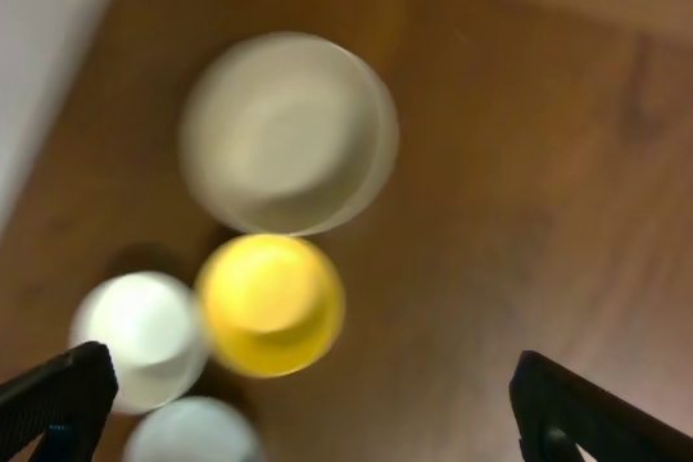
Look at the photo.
1. Is the gripper on the left-hand side of the white cup near (191,431)? Answer yes or no.
no
2. robot gripper, avoid the white cup near (191,431): which vertical image direction?
up
3. Image-space vertical direction of the white cup near (191,431) relative to the yellow cup near (268,286): up or down?
down
